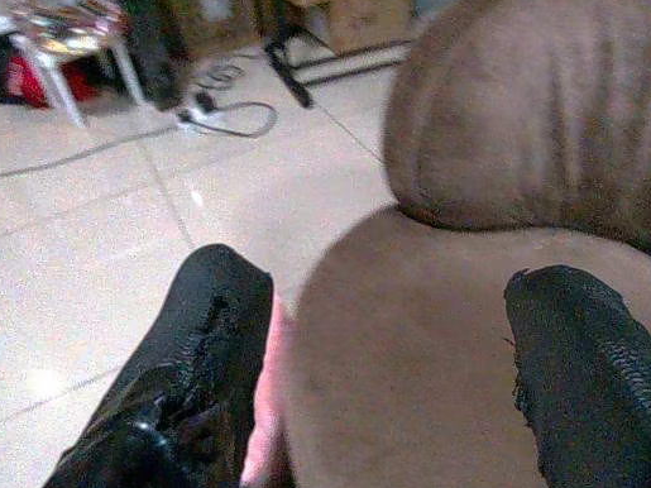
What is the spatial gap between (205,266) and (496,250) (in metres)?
0.595

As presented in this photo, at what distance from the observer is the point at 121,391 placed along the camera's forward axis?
0.205 feet

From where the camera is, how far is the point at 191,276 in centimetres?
8.7

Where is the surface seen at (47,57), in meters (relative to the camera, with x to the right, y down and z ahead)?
(-0.789, -0.531, 1.502)

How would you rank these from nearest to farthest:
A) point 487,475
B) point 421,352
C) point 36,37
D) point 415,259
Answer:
1. point 487,475
2. point 421,352
3. point 415,259
4. point 36,37

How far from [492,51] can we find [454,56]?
0.042m

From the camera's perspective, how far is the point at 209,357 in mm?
67

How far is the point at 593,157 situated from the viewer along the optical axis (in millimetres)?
597

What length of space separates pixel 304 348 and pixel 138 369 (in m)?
0.529

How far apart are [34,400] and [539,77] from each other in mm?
1026

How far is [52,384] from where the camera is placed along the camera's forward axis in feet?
3.382

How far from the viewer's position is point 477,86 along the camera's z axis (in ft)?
1.880

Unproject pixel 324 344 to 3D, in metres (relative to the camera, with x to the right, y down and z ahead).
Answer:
(0.000, 0.110, 0.570)

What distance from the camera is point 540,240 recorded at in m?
0.650

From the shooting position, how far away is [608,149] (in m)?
0.588

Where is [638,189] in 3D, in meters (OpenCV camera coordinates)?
(0.374, -0.065, 0.595)

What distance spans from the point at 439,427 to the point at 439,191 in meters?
0.292

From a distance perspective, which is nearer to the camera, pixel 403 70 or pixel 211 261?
pixel 211 261

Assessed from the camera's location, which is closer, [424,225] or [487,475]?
[487,475]

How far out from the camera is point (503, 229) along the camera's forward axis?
2.211 ft

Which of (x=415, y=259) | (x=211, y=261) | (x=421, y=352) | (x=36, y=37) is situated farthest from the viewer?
(x=36, y=37)

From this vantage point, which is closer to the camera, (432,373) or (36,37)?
(432,373)

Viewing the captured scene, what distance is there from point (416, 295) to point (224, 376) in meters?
0.529
